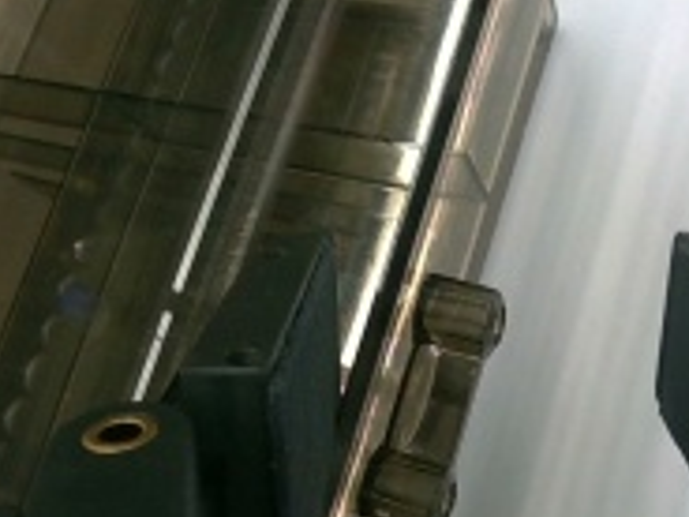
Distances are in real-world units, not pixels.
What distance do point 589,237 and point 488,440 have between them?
57 mm

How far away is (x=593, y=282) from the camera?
19.7 centimetres

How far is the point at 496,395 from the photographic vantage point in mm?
196

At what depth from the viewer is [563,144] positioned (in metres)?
0.212

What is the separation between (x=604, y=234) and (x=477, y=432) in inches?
2.33

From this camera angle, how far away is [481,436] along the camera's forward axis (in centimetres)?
19.4

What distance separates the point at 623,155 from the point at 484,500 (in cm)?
9.4

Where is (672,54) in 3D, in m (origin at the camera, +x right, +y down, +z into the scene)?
(0.086, -0.054, 0.209)

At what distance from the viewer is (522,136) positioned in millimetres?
216

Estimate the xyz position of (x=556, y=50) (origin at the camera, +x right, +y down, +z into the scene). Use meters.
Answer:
(0.058, -0.057, 0.222)

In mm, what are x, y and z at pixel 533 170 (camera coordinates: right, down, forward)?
(50, -23, 212)

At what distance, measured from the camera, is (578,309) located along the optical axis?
196mm

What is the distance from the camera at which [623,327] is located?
19.0 cm

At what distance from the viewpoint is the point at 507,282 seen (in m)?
0.204

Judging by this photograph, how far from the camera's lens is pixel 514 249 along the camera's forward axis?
20.7 cm
